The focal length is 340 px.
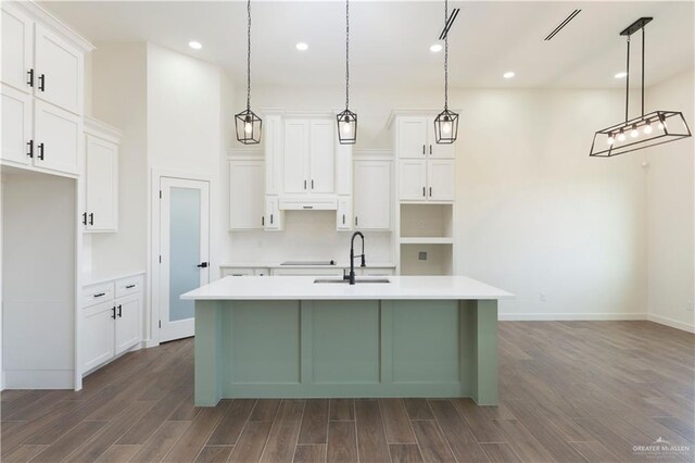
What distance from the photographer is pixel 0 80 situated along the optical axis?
93.7 inches

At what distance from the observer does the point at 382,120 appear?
5.40m

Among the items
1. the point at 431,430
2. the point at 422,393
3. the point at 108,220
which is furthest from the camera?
the point at 108,220

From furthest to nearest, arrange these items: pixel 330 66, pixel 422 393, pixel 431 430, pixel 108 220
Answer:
1. pixel 330 66
2. pixel 108 220
3. pixel 422 393
4. pixel 431 430

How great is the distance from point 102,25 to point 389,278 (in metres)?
4.24

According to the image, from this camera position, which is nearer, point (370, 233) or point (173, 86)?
point (173, 86)

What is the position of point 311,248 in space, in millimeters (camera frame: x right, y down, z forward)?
(-568, 263, 5332)

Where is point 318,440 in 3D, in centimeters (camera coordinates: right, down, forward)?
(-19, 138, 226)

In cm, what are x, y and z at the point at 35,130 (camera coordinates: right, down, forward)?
(-240, -77, 263)

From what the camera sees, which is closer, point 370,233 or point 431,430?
point 431,430

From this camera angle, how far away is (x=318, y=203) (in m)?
4.90

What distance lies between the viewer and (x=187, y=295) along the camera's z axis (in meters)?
2.52

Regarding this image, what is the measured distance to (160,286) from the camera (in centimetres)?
423

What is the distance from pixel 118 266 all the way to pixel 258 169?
2199 millimetres

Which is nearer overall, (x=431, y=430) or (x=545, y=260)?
(x=431, y=430)

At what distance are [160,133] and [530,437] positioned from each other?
15.8ft

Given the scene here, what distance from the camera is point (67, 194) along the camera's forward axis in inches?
119

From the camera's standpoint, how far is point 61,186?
3.01 metres

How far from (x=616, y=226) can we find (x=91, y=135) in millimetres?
7269

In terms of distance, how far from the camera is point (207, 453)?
213 centimetres

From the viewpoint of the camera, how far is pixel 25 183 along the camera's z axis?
2990 mm

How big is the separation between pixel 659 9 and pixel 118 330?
6586 millimetres

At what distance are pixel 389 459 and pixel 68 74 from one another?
3902 mm
